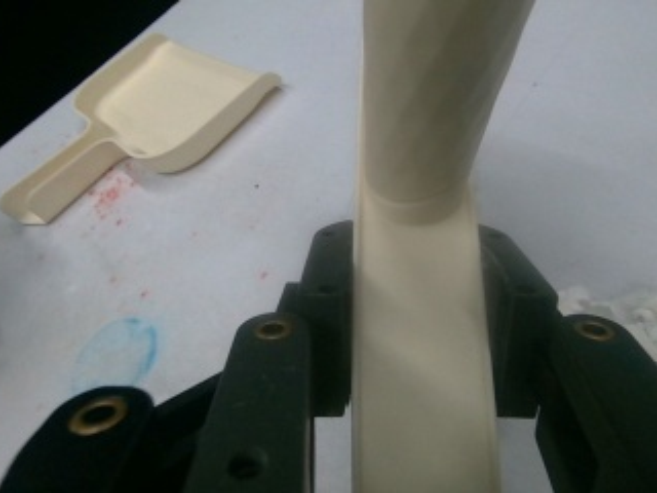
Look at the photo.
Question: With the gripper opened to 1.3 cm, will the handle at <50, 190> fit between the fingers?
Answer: No

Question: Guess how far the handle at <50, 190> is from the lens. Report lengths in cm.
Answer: 29.3 cm

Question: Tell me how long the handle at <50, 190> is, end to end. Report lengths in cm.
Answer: 8.3 cm

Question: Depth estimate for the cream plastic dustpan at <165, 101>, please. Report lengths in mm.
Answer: 344 mm

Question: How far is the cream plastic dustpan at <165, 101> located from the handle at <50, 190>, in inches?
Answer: 4.1 in

